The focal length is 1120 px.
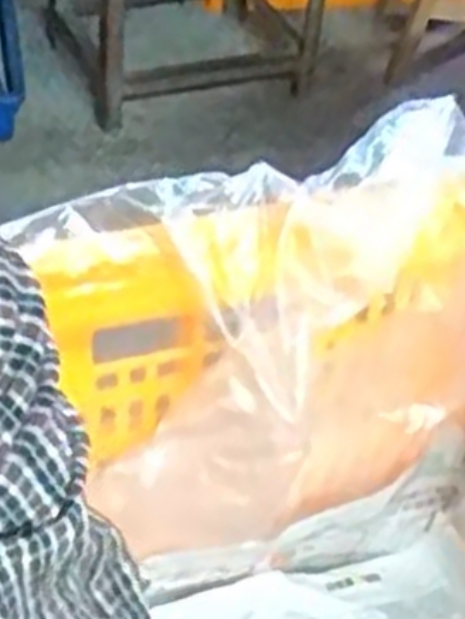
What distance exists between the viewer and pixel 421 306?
1.632ft

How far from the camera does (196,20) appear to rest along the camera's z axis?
5.437ft

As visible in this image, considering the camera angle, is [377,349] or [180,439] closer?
[180,439]

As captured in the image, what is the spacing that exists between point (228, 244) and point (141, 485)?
0.367 ft

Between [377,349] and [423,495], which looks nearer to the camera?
[377,349]

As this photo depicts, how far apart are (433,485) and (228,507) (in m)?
0.166

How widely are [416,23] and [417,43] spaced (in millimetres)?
28

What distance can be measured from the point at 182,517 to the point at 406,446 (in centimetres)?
13.3

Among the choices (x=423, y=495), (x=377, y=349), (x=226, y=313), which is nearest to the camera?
(x=226, y=313)

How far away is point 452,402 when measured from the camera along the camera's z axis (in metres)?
0.553

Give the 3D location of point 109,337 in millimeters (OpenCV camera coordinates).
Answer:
(-51, 12, 463)

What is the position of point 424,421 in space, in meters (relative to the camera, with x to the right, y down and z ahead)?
(0.090, 0.052, 0.553)

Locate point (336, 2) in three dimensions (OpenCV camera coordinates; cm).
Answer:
(16.3, -48.0, 174.3)

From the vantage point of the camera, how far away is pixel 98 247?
0.438 m

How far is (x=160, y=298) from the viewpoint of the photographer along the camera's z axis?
0.452m

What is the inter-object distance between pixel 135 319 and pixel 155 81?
1.049m

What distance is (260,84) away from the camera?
150.6cm

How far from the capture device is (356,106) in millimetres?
1480

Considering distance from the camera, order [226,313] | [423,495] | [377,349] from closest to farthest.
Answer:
[226,313] → [377,349] → [423,495]

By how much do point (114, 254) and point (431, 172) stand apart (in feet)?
0.454

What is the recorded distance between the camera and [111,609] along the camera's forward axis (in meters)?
0.411

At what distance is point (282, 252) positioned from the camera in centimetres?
44.9
